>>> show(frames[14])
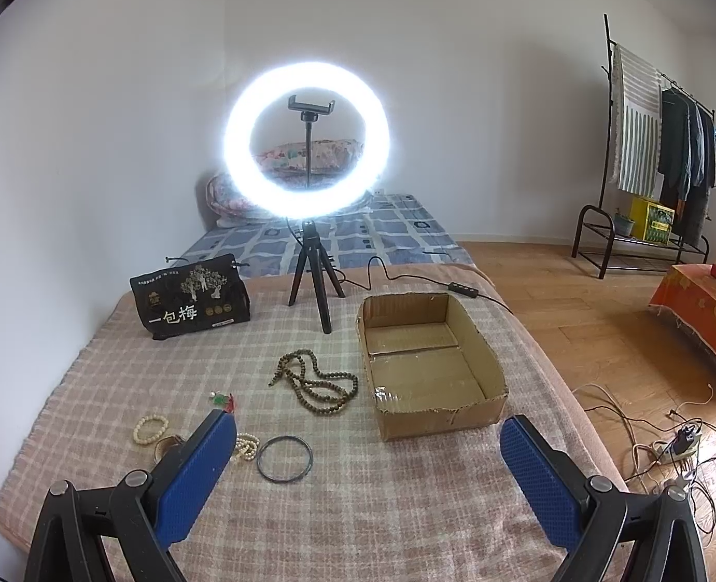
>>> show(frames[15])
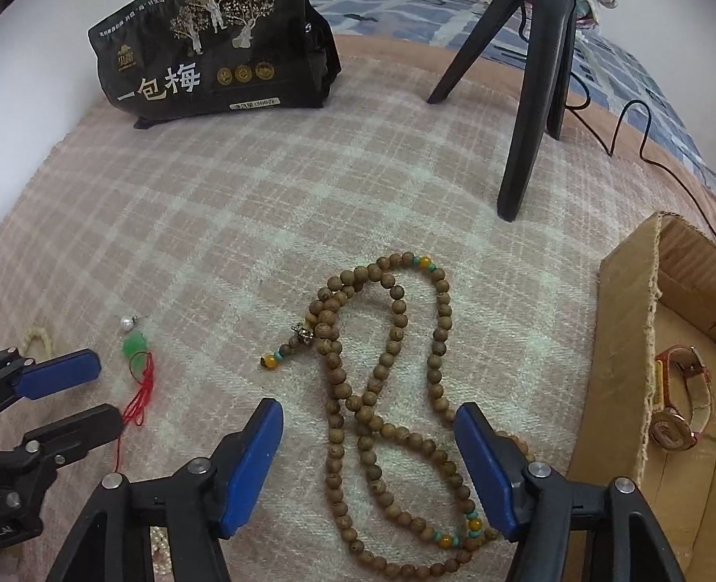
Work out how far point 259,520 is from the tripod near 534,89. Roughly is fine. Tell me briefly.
approx 0.26 m

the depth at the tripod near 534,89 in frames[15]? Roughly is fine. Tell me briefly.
Estimated at 0.13 m.

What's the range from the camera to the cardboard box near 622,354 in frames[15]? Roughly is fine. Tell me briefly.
Somewhere near 0.10 m.

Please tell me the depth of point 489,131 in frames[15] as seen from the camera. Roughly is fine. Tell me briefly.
Maybe 0.22 m.

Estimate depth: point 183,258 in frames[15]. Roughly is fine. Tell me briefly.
About 0.17 m from the camera.

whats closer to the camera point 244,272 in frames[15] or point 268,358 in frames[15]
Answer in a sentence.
Point 268,358 in frames[15] is the nearer one.

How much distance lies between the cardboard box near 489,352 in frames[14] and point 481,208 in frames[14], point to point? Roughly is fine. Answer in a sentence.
They're about 1.67 m apart.

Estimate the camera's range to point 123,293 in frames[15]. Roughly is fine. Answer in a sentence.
I'd say 0.16 m.

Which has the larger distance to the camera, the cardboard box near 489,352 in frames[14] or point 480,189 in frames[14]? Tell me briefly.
point 480,189 in frames[14]

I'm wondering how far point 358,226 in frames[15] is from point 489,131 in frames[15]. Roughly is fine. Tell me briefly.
About 0.15 m.

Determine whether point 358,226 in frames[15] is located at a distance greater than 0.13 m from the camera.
Yes

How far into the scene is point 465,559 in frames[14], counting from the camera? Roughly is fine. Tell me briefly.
0.22 m.

